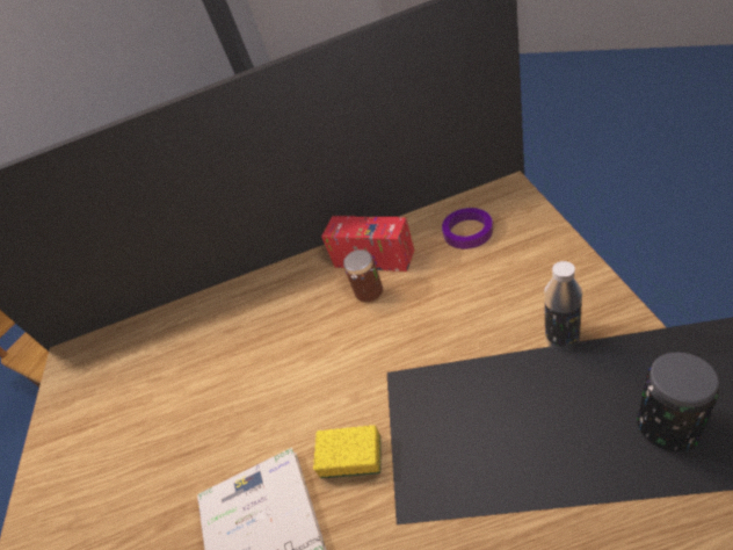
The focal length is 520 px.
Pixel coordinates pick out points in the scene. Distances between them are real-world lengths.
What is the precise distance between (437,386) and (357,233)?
0.355 m

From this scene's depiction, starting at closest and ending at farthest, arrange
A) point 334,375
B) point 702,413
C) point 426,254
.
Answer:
point 702,413 → point 334,375 → point 426,254

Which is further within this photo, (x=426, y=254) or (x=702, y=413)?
(x=426, y=254)

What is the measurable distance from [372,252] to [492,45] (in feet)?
1.515

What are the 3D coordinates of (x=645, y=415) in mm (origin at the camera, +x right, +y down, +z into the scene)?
(377, 190, 713)

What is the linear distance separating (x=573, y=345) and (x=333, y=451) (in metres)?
0.426

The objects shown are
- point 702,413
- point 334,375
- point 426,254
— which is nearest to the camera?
point 702,413

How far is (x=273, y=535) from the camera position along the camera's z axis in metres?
0.757

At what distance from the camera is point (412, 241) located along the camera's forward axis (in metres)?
1.105

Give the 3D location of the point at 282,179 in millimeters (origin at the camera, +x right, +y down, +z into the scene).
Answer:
(-176, -200, 1073)

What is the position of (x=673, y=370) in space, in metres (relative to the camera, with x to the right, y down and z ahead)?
(0.385, 0.120, 0.664)

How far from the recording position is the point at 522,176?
1204mm

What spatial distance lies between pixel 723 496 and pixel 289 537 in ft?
1.901

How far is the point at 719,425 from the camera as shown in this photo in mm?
734

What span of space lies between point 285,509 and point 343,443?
0.129 m

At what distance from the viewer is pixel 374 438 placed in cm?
80.8

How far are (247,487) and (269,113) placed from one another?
0.664m

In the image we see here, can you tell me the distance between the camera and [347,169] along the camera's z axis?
3.604 ft

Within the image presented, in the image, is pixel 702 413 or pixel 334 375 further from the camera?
pixel 334 375

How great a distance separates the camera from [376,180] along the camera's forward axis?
113.4 cm

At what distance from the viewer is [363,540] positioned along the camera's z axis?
74.2cm

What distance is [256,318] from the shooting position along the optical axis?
1102 millimetres
